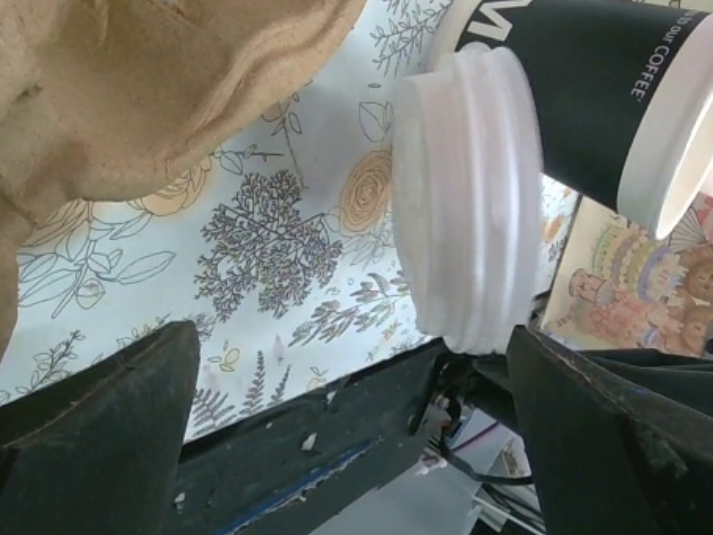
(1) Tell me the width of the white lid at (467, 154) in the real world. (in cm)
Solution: 3.9 centimeters
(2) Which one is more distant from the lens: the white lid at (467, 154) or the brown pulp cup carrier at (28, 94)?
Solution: The white lid
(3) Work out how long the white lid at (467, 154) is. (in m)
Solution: 0.083 meters
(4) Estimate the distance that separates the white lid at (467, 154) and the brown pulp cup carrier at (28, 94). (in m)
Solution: 0.095 meters
